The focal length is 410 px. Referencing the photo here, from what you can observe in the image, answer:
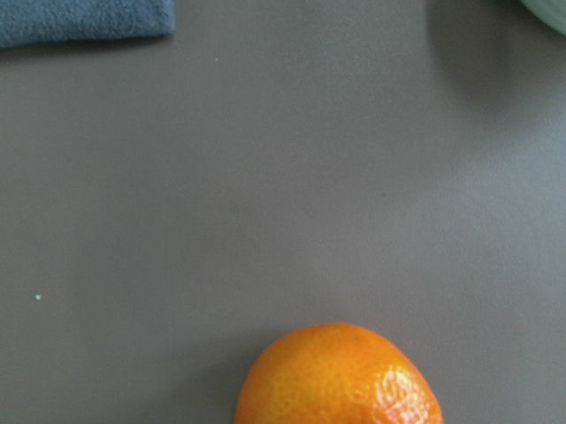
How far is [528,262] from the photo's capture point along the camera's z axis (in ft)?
0.59

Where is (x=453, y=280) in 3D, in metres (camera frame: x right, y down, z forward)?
(0.074, 0.031, 0.180)

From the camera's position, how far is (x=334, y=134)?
18.5 cm

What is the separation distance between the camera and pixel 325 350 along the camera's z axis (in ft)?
0.44

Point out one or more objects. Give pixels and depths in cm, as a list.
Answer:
- orange (336, 379): 12.5 cm

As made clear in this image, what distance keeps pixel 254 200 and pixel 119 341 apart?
0.08 meters

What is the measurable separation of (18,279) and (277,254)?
114mm

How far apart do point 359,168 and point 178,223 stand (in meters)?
0.09

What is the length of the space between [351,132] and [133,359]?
5.45 inches

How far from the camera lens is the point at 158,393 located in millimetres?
175

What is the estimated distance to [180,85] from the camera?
187mm

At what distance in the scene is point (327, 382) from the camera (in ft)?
0.41

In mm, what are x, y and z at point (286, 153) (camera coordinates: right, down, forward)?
(1, -26, 185)

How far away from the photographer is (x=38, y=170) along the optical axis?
0.18 metres

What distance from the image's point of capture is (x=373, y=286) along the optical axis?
0.18m
